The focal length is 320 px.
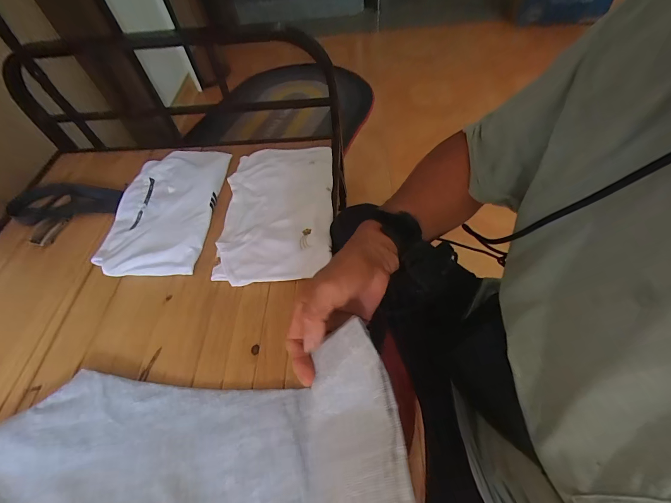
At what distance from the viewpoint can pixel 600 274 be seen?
237 mm

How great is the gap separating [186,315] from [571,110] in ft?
1.959

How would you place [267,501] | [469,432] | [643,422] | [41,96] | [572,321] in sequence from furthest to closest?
[41,96]
[267,501]
[469,432]
[572,321]
[643,422]

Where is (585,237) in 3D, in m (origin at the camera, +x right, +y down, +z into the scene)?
(0.199, -0.011, 0.252)

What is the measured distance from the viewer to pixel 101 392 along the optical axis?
473 millimetres

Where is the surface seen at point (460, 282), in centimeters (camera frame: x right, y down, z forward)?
(20.7, 5.2, 52.4)

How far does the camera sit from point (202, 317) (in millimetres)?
568

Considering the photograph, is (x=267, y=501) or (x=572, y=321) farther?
(x=267, y=501)

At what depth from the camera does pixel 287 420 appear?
448mm

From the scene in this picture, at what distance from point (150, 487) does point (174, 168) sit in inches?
24.51

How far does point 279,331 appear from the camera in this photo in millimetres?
526

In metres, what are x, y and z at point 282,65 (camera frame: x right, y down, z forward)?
(-0.288, -1.017, 1.728)

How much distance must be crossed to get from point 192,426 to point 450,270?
1.508 feet

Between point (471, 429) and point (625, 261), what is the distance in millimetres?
243

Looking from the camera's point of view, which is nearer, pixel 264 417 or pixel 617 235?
pixel 617 235

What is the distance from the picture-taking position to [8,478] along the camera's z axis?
1.407 ft

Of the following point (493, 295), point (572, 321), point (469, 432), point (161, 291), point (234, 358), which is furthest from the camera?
point (161, 291)

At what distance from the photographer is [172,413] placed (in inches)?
18.29

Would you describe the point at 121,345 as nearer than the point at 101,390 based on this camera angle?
No

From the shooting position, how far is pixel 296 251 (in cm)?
60.4

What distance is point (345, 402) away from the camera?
11.34 inches

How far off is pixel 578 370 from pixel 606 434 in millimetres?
43

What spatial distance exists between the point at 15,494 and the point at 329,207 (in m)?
0.627
